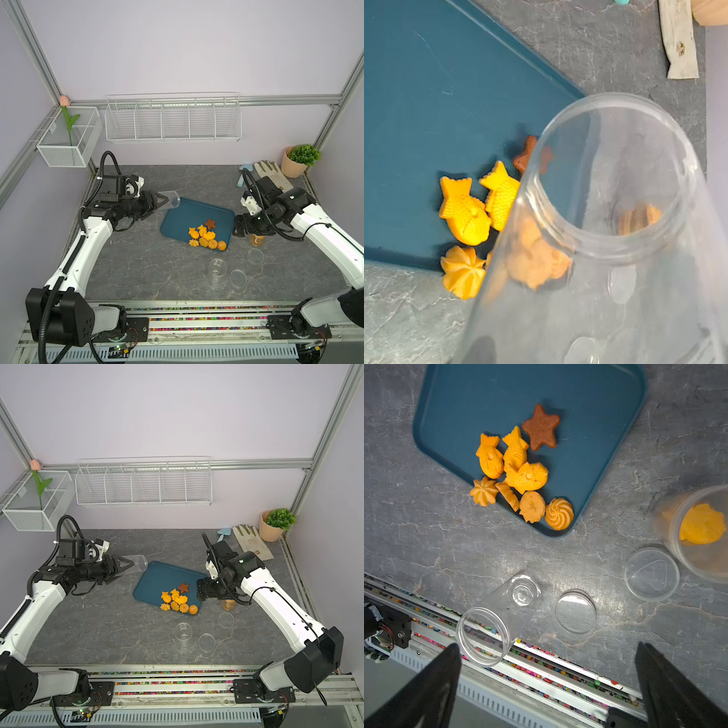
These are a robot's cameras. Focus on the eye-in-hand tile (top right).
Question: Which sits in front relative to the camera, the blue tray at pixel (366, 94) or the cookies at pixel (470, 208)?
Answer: blue tray

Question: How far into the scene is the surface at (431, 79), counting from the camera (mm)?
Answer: 326

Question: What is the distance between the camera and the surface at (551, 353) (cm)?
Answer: 9.2

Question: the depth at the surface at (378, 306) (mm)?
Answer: 309

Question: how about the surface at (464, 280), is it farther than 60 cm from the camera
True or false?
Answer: False.

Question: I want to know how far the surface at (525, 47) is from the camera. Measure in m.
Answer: 0.381

